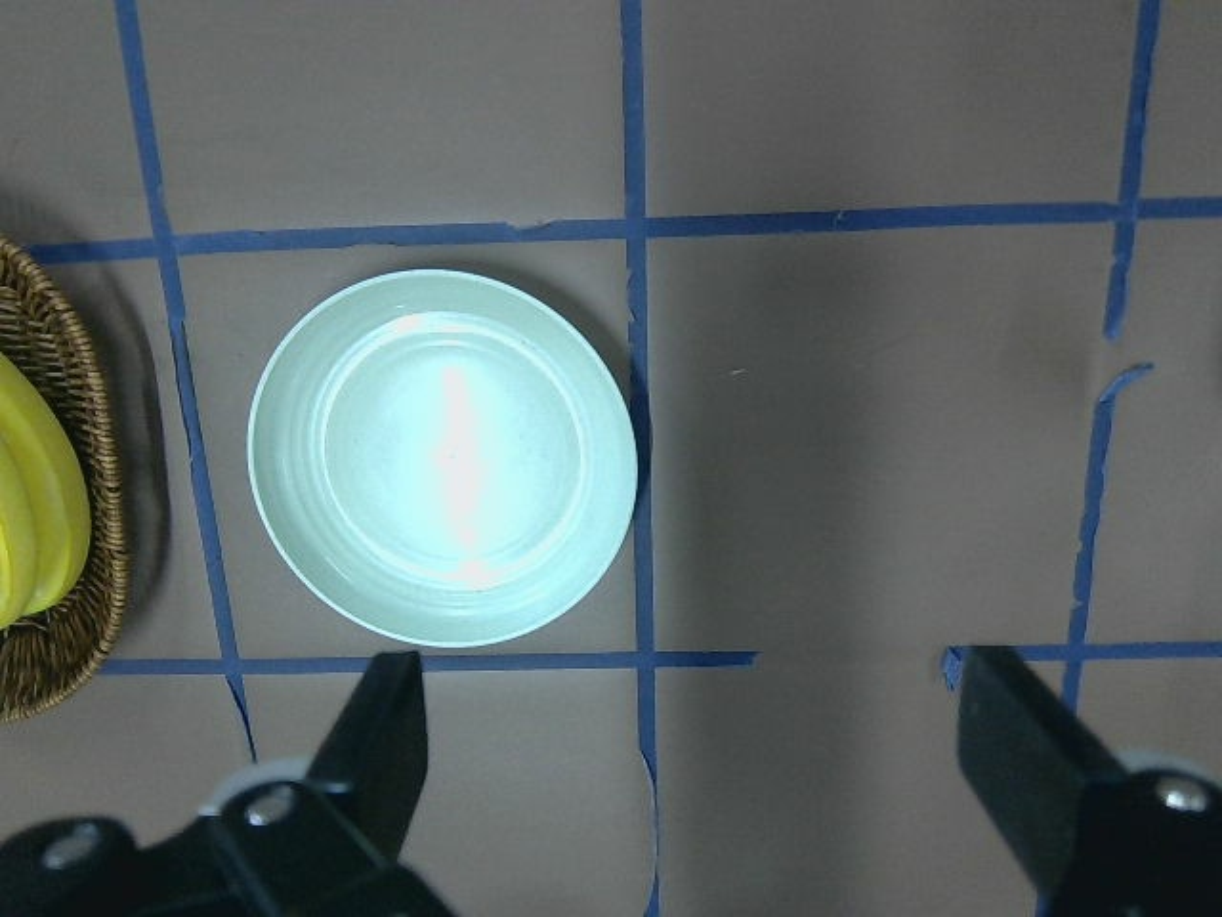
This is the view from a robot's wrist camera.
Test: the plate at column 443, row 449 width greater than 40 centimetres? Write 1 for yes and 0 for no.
0
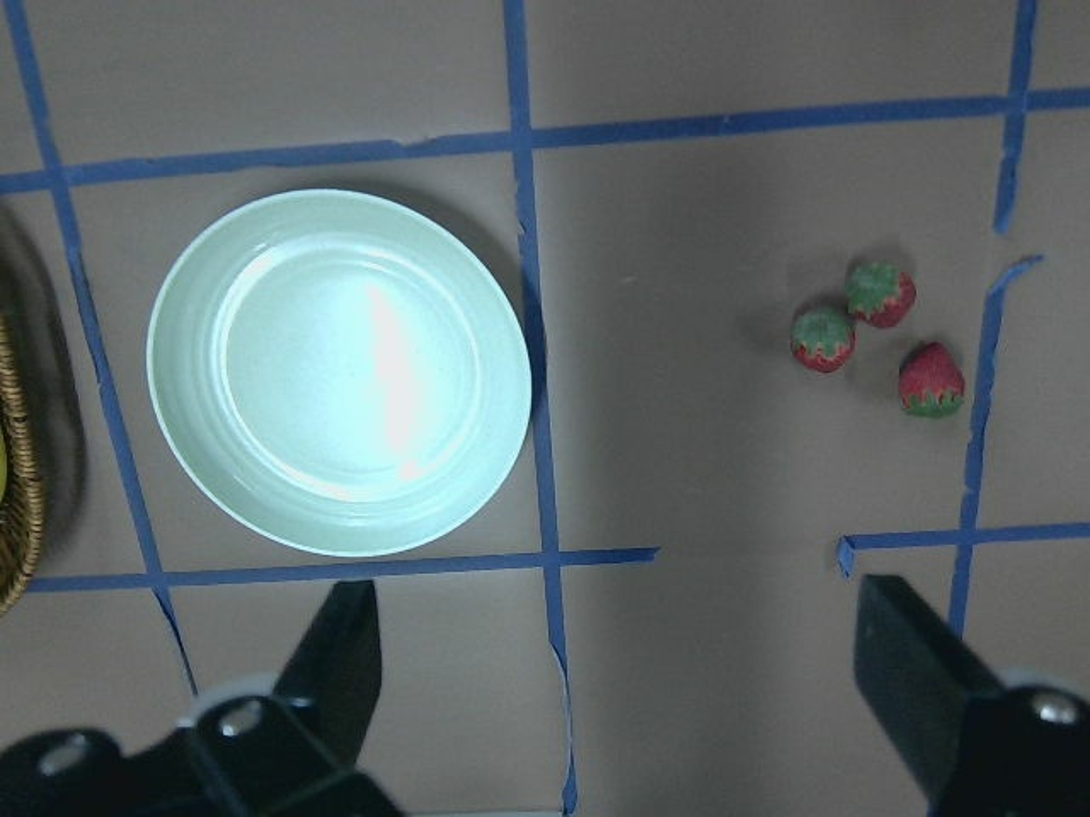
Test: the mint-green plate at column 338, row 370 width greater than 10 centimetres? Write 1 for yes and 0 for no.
1
